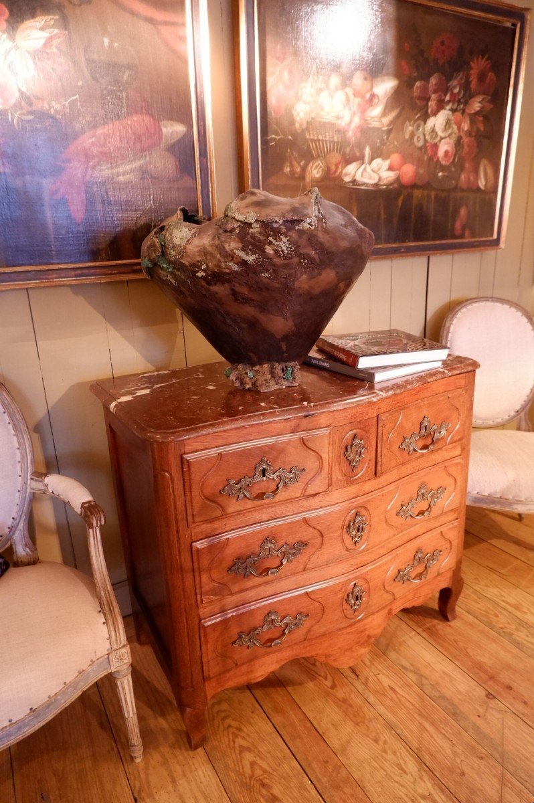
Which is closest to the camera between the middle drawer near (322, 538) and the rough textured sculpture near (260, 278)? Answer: the rough textured sculpture
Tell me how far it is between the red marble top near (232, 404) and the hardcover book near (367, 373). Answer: about 0.43 metres
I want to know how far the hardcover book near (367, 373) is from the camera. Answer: about 1.94 metres
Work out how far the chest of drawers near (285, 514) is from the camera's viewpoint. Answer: about 1.86 metres
